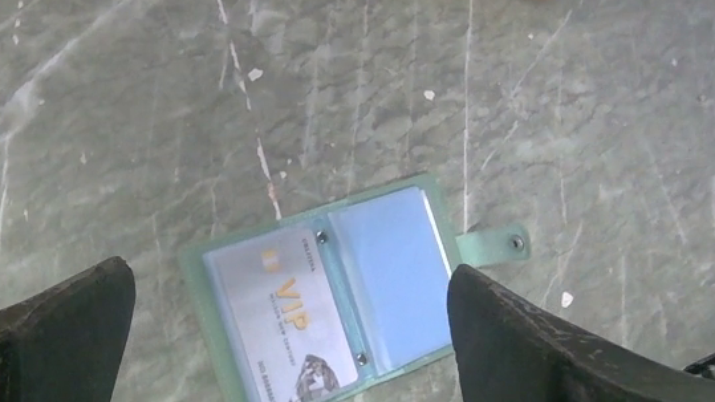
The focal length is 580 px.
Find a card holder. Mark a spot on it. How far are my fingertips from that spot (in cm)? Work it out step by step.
Where the fingertips would meet: pixel (289, 271), depth: about 14.9 cm
Card holder: pixel (316, 287), depth: about 30.9 cm
Forward = object depth - fingertip depth = 30.9 - 14.9 = 16.0 cm
Right of the fingertips: about 0.8 cm
Down from the fingertips: about 2.7 cm
Distance = sqrt(forward^2 + right^2 + down^2) = sqrt(16.0^2 + 0.8^2 + 2.7^2) = 16.2 cm
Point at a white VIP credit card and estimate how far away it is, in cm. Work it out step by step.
Pixel: (269, 272)
Opposite edges: (257, 238), (309, 401)
Apparent size = sqrt((309 - 257)^2 + (401 - 238)^2) = 171 px
Real size: about 8.9 cm
Distance = focal length * real size / apparent size = 580 * 8.9 / 171 = 30.2 cm
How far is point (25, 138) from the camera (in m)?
0.287
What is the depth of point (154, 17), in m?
0.318
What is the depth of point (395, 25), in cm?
36.6
